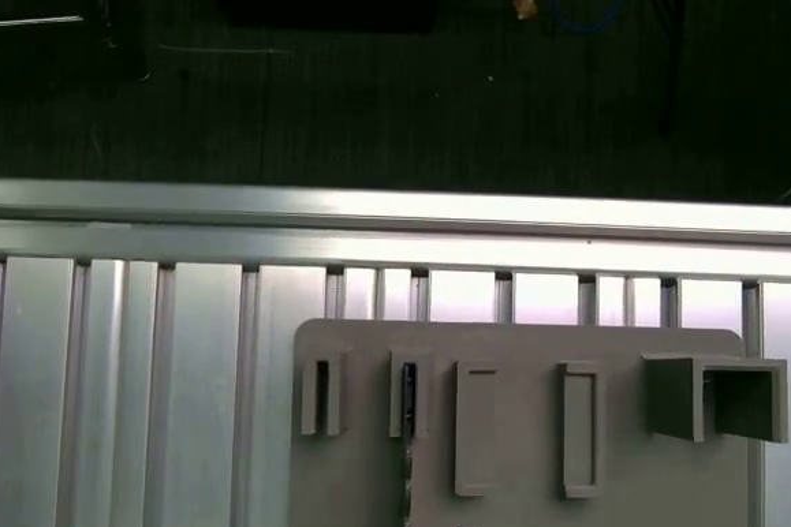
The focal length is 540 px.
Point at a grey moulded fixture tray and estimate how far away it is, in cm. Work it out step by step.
Pixel: (536, 429)
Edge pixels: (290, 480), (750, 493)
Size in pixels = sqrt((750 - 290)**2 + (493 - 480)**2) = 460 px
Physical size ~ 21.0 cm
Depth = focal length * physical size / size in pixels = 540 * 21.0 / 460 = 24.7 cm
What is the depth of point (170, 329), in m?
0.25
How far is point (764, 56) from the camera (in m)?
1.12
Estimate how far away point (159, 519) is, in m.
0.25
